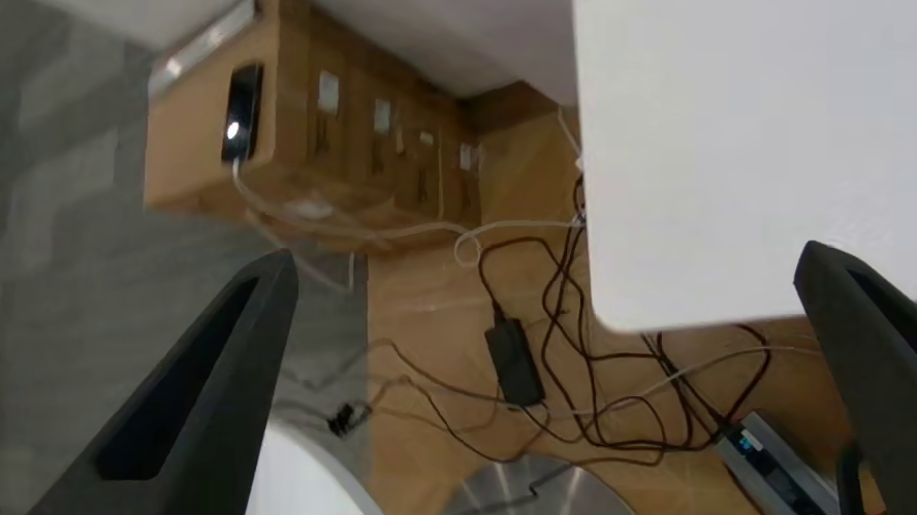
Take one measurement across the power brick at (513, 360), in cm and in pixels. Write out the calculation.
Real span ≈ 21.6 cm
Edge pixels: (499, 313), (527, 405)
Apparent span = sqrt((527 - 499)^2 + (405 - 313)^2) = 96 px
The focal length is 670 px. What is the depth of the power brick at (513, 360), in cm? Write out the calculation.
Depth = focal length * real span / apparent span = 670 * 21.6 / 96 = 150.8 cm
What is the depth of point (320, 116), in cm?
113.5
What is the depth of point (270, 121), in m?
1.053
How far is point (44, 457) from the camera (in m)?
2.663
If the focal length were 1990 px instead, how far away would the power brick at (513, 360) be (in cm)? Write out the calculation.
Depth = focal length * real span / apparent span = 1990 * 21.6 / 96 = 447.8 cm
